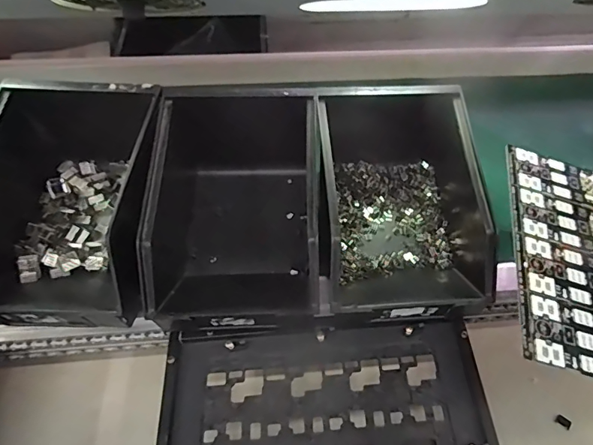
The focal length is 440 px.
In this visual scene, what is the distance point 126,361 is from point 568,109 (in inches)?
26.86

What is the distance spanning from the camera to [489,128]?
1.763 feet

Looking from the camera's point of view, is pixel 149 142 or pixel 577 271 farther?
pixel 149 142

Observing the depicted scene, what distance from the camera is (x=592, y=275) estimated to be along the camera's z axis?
33.5 cm

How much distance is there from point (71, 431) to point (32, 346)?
0.11 metres

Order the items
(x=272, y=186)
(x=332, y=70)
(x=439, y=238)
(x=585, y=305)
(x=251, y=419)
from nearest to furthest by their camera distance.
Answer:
(x=585, y=305) → (x=251, y=419) → (x=439, y=238) → (x=272, y=186) → (x=332, y=70)

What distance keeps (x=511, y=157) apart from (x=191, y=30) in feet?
6.00

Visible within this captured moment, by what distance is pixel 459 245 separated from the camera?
47.7cm

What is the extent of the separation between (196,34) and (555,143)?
69.31 inches

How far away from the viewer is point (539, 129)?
0.56m

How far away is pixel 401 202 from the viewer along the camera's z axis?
52.0 cm

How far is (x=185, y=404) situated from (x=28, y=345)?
18.2cm

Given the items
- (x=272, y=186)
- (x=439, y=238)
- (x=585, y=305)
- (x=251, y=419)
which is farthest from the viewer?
(x=272, y=186)

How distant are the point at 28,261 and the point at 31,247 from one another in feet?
0.07

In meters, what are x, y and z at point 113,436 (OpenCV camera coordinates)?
(-0.200, 0.240, 0.502)

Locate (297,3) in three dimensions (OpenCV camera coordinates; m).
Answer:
(0.004, -0.204, 0.416)

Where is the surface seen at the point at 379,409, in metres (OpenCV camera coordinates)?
(0.081, 0.178, 0.402)

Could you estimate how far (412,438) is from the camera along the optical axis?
384 millimetres

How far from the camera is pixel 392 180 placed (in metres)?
0.54

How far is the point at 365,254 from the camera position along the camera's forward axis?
0.48 m

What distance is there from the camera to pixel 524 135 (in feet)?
1.80

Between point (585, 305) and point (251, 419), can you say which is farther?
point (251, 419)

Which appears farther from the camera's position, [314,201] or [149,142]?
[149,142]
